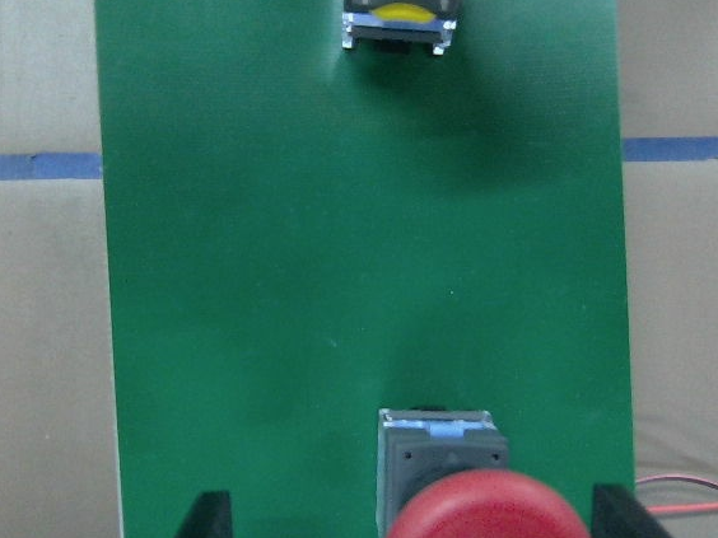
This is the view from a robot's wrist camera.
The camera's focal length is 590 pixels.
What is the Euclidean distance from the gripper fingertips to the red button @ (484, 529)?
45 mm
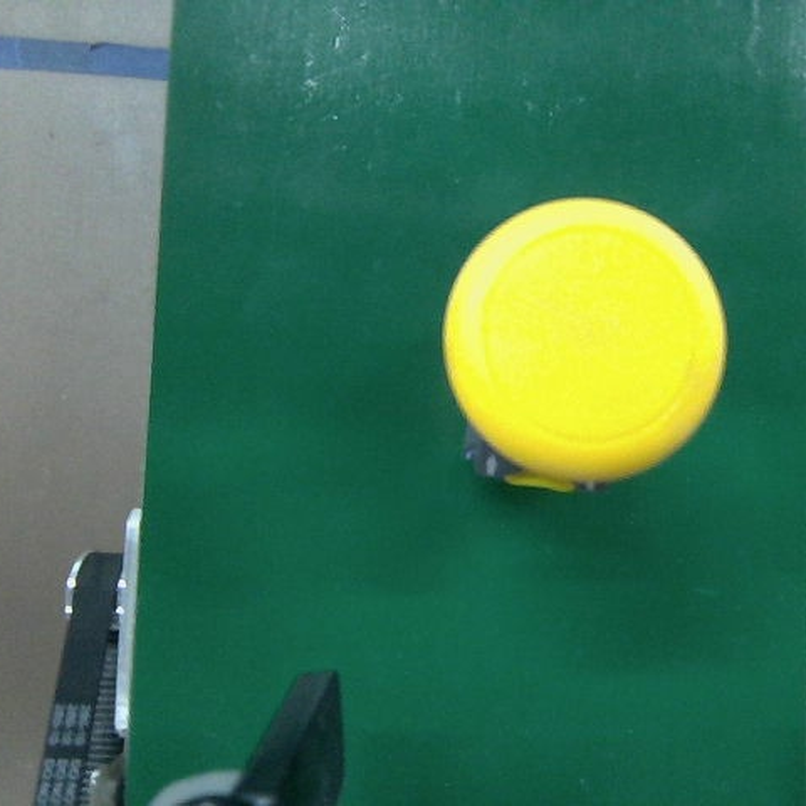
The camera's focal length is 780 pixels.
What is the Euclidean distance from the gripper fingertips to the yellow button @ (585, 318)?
82 mm
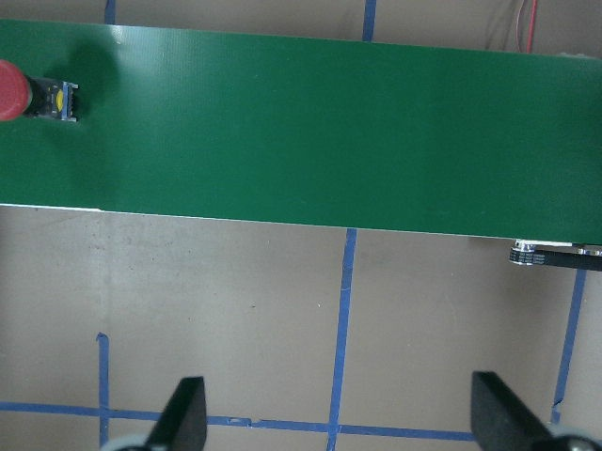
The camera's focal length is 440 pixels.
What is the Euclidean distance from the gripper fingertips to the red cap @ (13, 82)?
283 mm
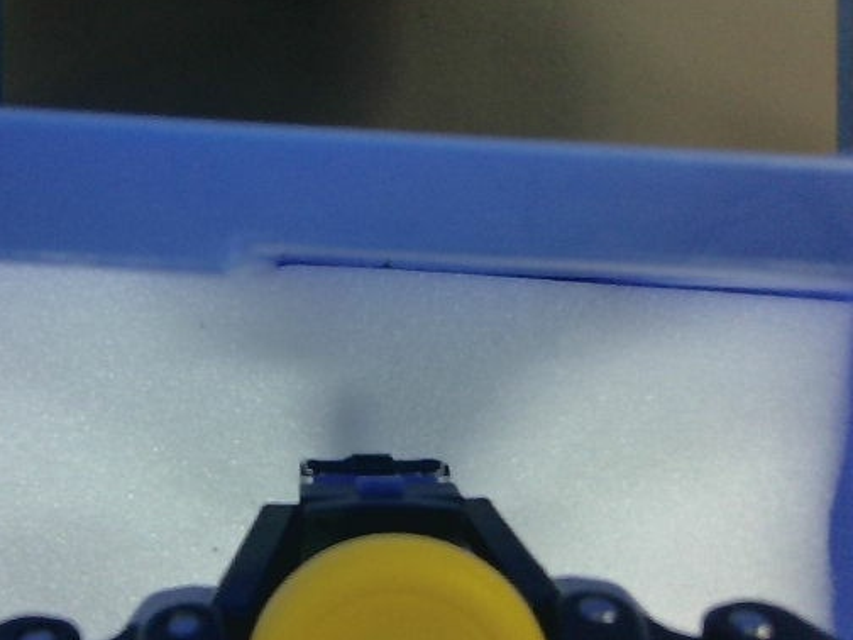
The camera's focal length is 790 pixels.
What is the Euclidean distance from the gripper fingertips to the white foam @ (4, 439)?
94 mm
